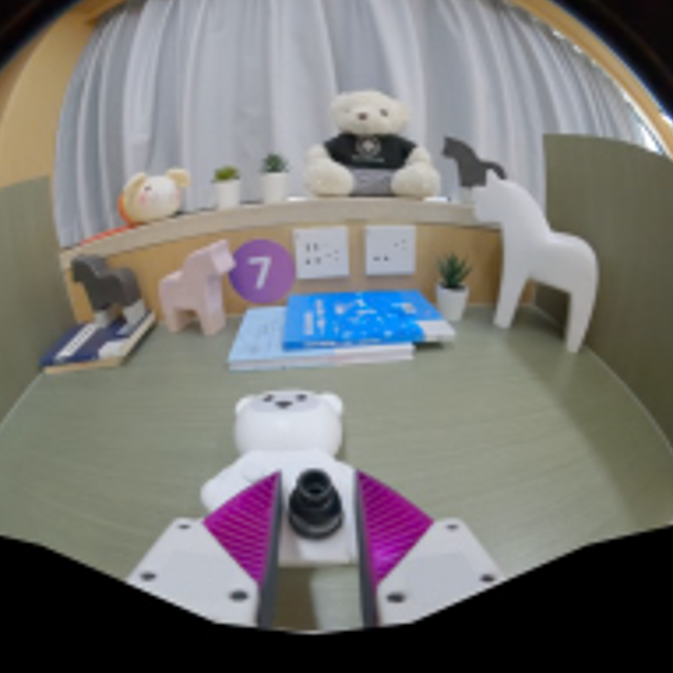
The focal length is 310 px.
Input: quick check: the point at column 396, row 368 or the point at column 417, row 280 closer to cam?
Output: The point at column 396, row 368.
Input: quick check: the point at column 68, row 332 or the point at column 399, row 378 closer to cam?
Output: The point at column 399, row 378.
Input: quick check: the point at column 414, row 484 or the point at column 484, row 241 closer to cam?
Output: The point at column 414, row 484.
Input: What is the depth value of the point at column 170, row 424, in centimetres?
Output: About 29.7cm.
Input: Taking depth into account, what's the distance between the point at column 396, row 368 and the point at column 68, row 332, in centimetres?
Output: About 64.6cm.
